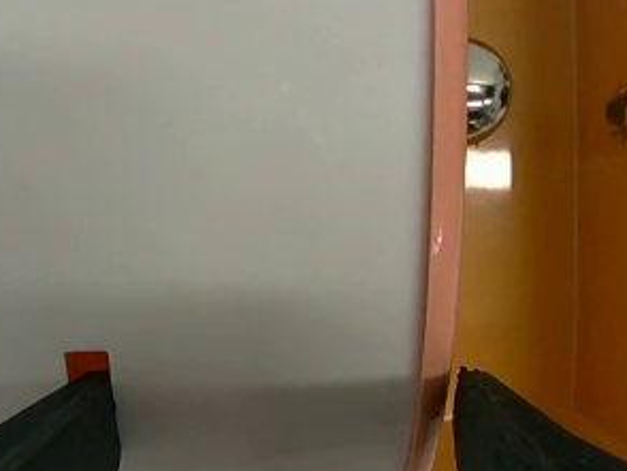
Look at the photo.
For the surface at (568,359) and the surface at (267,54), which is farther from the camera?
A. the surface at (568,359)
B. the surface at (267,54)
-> A
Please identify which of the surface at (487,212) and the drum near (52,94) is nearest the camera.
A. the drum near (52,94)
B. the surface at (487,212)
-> A
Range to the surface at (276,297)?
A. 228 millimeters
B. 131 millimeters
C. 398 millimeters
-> B
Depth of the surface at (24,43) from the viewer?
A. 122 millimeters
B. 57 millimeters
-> A
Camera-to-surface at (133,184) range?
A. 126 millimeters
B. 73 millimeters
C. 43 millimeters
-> A
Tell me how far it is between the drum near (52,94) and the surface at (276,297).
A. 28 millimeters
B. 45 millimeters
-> B
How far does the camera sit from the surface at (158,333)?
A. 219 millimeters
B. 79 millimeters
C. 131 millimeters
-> C
